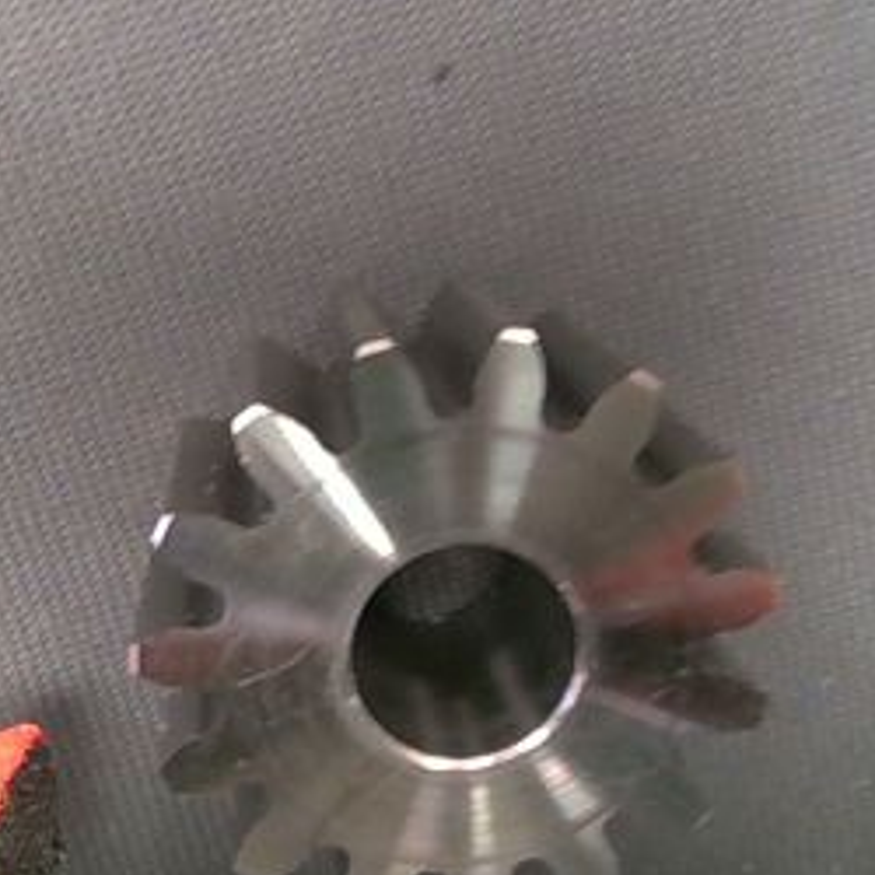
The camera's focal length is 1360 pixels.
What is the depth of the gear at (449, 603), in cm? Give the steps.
True size ≈ 4.4 cm
Edges: (239, 855), (641, 375)
Size in pixels = sqrt((641 - 239)^2 + (855 - 375)^2) = 626 px
Distance from the camera = focal length * true size / size in pixels = 1360 * 4.4 / 626 = 9.6 cm
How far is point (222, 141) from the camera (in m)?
0.100
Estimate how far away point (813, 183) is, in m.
0.107
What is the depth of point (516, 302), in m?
0.106
